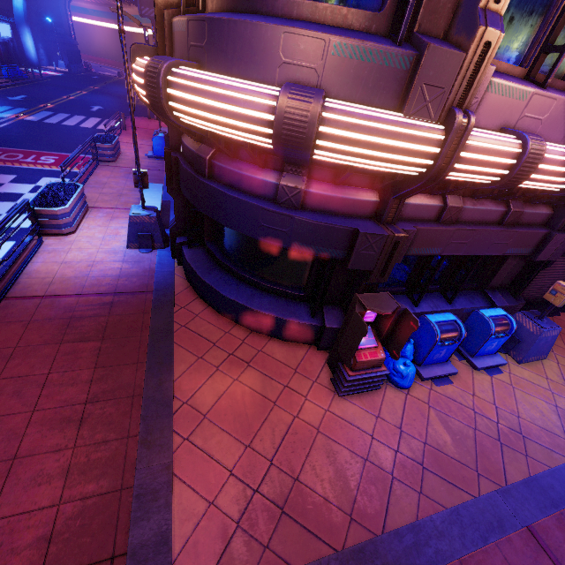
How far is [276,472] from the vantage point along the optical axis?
4.32 metres

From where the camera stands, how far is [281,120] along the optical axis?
11.8 feet

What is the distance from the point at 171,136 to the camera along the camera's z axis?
6.59 meters

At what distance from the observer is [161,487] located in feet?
12.8

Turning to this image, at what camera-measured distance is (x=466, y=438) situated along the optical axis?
17.4 ft

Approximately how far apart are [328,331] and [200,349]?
8.99ft

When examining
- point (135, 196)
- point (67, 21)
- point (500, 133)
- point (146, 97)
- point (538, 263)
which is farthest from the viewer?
point (67, 21)

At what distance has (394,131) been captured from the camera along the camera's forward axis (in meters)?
3.67

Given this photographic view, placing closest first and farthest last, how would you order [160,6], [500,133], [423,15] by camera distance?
[423,15]
[500,133]
[160,6]

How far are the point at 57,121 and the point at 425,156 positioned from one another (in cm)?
2536

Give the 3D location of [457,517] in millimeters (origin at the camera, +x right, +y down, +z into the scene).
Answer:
(2622, 3520, 4227)

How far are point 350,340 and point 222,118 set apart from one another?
399cm

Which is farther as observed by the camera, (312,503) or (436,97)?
(312,503)

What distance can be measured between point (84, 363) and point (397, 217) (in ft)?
20.9

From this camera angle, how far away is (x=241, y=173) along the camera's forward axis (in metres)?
5.14

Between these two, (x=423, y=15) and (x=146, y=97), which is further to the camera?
(x=146, y=97)

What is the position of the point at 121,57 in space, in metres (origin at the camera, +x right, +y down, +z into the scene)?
(-40.24, -56.12, 70.56)

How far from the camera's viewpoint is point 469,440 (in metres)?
5.28

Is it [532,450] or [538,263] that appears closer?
[532,450]

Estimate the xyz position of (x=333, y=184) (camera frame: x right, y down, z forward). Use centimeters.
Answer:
(90, -174, 500)

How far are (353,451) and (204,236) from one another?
19.4ft

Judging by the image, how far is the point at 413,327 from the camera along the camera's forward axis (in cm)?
492

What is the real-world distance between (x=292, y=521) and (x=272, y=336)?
3353mm
